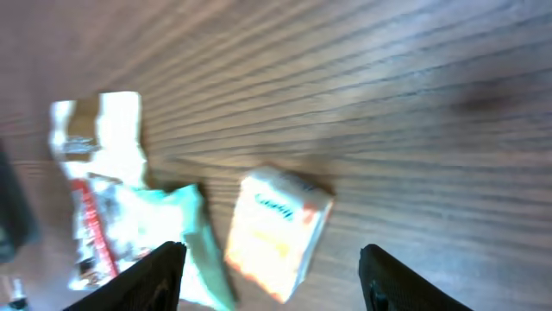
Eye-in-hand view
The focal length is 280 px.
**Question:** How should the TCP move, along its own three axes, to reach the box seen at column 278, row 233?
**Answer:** 2 millimetres right, 37 millimetres down, 55 millimetres forward.

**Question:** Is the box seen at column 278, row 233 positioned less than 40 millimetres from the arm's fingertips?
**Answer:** No.

